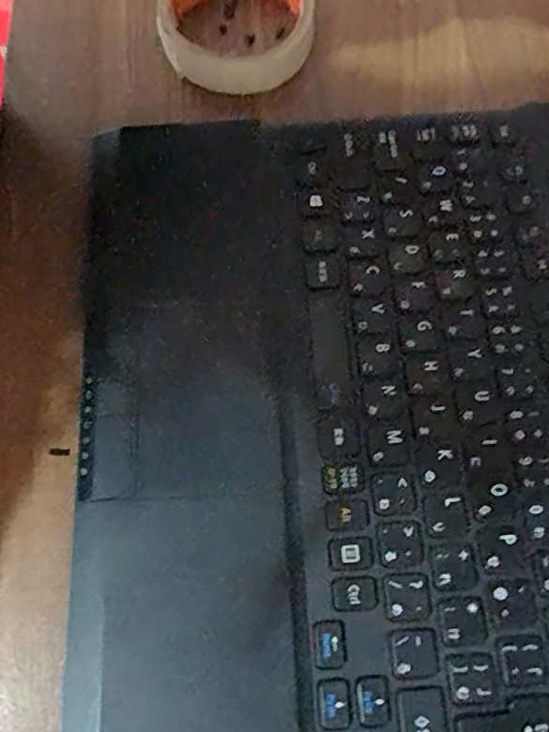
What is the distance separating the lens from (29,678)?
0.231 meters

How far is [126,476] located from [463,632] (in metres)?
0.140

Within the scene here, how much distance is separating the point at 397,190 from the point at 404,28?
0.472 ft

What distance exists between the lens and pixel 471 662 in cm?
20.6

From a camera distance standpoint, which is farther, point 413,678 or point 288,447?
point 288,447

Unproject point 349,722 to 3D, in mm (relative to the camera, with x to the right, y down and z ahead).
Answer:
(26, 123, 200)

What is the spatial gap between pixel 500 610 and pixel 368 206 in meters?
0.183

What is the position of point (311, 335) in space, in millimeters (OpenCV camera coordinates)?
(16, -13, 259)

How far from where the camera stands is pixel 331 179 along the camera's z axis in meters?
0.288

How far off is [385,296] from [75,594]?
175 millimetres

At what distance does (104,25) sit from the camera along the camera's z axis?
37.1 cm

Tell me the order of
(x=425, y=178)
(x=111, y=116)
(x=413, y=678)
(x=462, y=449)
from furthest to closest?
(x=111, y=116)
(x=425, y=178)
(x=462, y=449)
(x=413, y=678)

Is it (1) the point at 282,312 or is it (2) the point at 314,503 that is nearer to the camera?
(2) the point at 314,503

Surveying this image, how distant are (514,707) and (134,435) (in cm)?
17.3

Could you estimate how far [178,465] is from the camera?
0.786 feet

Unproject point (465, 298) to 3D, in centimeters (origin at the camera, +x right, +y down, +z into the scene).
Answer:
(8.4, -3.0, 26.2)

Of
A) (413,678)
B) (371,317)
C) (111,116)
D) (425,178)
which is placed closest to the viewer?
(413,678)

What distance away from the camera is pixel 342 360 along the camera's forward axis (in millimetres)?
253

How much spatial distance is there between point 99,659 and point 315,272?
0.585 feet

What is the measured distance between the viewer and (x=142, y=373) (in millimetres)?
256

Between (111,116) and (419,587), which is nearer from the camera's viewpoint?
(419,587)

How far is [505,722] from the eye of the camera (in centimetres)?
19.9

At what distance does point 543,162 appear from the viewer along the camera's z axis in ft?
0.947
